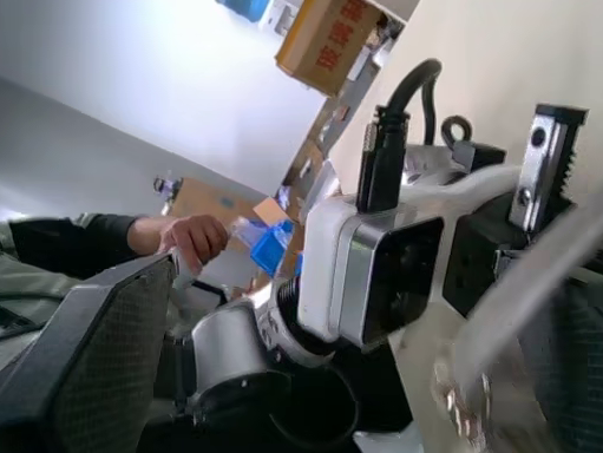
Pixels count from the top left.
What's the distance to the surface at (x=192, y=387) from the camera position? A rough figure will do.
about 13 inches
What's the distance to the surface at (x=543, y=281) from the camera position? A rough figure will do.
about 3 inches
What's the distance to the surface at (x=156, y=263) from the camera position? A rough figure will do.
about 4 inches
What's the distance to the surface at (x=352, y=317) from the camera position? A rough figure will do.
about 6 inches
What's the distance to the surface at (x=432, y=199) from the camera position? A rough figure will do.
about 7 inches
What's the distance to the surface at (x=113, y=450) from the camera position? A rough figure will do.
about 3 inches
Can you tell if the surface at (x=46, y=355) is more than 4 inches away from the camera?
no
